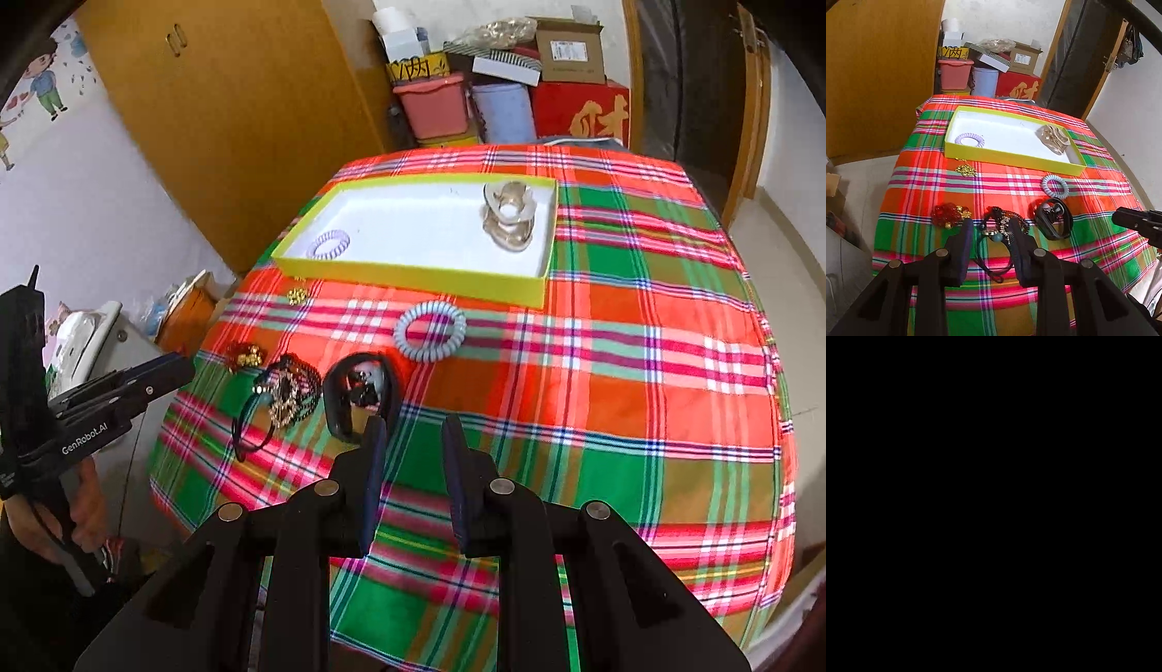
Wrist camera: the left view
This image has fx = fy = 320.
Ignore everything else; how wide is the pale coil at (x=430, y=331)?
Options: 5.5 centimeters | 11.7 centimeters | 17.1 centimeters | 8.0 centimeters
5.5 centimeters

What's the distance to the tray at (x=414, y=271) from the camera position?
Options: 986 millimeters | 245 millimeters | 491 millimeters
245 millimeters

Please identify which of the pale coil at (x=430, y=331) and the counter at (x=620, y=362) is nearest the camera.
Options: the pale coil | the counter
the counter

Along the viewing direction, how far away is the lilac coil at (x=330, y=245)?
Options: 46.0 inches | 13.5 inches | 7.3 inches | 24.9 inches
13.5 inches

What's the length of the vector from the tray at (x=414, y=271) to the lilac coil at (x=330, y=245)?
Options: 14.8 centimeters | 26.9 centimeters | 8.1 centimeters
14.8 centimeters

